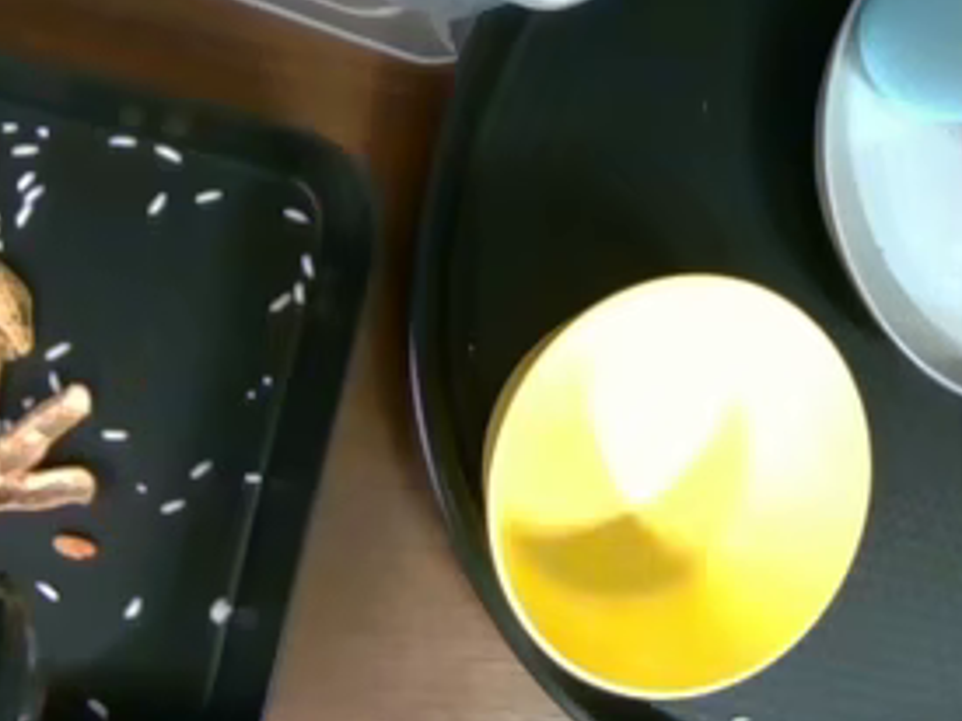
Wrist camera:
which way does the pale round plate near x=925, y=204 need to move to get to the round black tray near x=620, y=173? left or right? Left.
Toward the round black tray near x=620, y=173 in the image: is the yellow bowl near x=676, y=446 moved up or down? Up.
Tell me if the yellow bowl near x=676, y=446 is up or down from the pale round plate near x=925, y=204 in this photo. Down.
Is the 2.3 inches opening of the gripper too small for the yellow bowl near x=676, y=446? Yes or no? Yes.
Looking at the picture, would you say the pale round plate near x=925, y=204 is left or right of the yellow bowl near x=676, y=446? Right.
